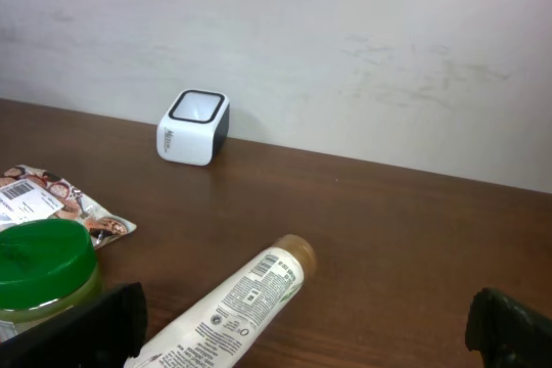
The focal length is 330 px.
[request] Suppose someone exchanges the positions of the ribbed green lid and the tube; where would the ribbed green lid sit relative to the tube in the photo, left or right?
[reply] right
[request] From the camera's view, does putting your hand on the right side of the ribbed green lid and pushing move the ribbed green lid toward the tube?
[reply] no
